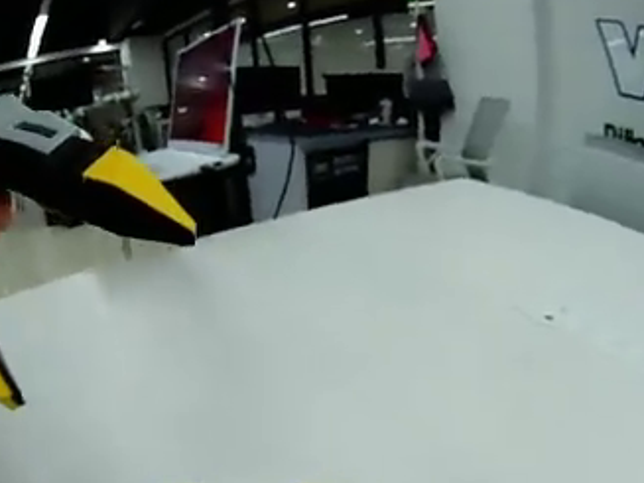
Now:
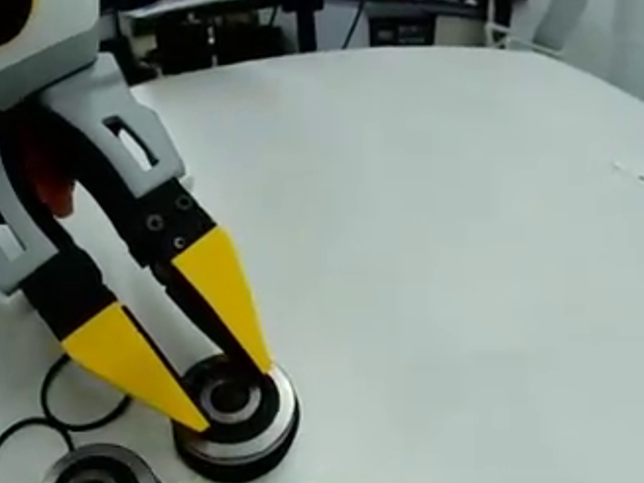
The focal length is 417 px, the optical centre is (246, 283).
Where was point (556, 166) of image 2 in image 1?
[463, 329]
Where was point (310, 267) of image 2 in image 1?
[237, 476]
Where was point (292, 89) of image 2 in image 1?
[226, 276]
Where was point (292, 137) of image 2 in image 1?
[224, 338]
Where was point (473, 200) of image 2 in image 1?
[378, 390]
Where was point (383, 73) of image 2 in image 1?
[309, 245]
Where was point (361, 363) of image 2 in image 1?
out of view
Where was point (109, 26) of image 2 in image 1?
hidden
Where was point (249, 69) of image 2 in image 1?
[188, 249]
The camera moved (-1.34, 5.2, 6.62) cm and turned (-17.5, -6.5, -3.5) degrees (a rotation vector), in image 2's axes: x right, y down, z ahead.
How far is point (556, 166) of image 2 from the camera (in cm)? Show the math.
Same point in image 1: (463, 329)
Lens distortion: too large to triangulate
Depth ≈ 28.1 cm
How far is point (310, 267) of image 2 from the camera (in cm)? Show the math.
Same point in image 1: (237, 476)
Lens distortion: too large to triangulate
Depth ≈ 20.7 cm
